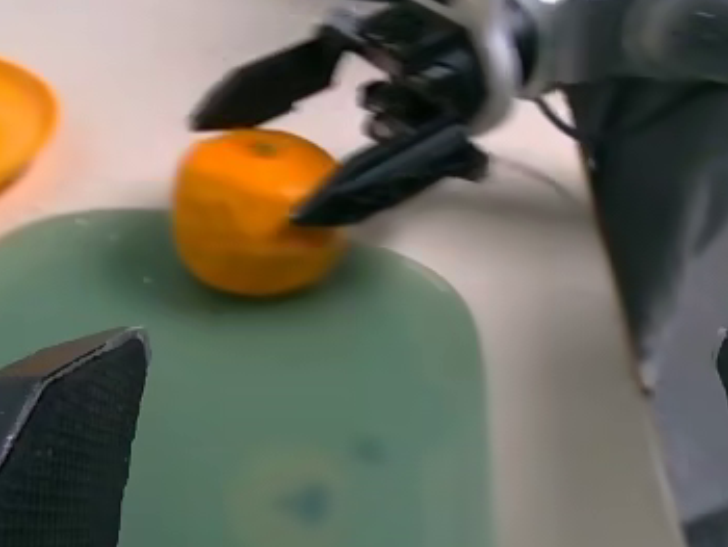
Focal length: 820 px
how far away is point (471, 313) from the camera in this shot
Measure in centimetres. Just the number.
34.4
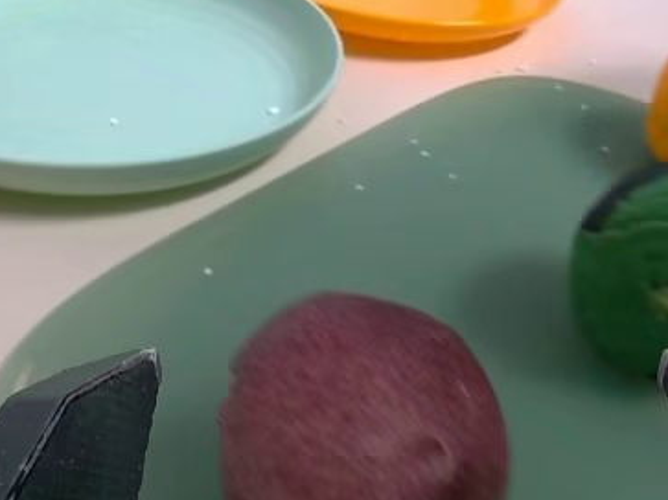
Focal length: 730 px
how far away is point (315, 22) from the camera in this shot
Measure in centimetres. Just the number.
33.2
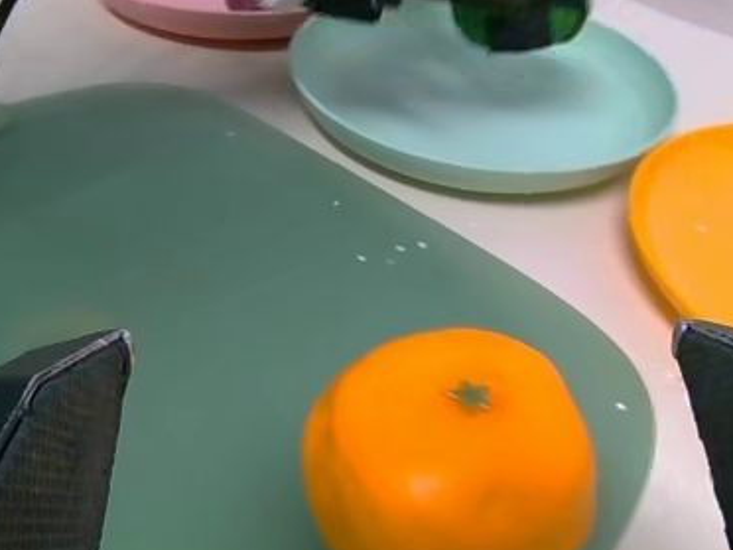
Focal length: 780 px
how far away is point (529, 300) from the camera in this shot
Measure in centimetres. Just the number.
29.5
